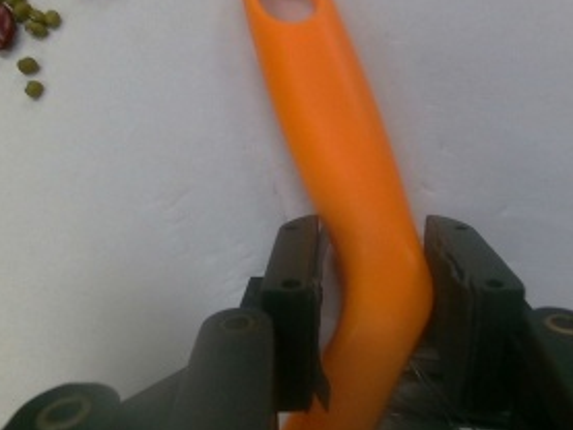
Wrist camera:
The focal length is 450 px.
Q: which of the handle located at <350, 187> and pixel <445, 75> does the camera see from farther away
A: pixel <445, 75>
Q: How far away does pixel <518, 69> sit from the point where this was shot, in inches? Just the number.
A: 4.8
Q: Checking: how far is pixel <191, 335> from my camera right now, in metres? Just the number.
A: 0.110
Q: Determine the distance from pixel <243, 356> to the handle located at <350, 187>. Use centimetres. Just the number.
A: 4.1
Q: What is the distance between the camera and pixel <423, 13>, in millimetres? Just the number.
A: 129
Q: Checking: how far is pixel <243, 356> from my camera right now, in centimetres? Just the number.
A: 6.1
